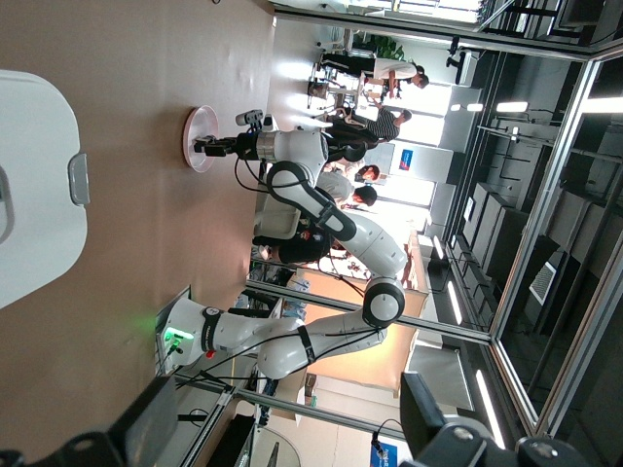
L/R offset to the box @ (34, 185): left 29.3 centimetres
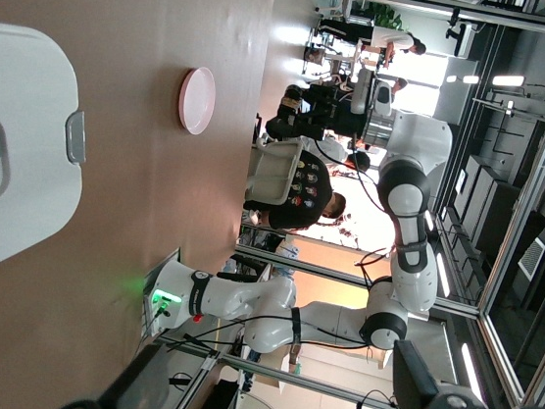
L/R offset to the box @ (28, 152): left 28.8 centimetres
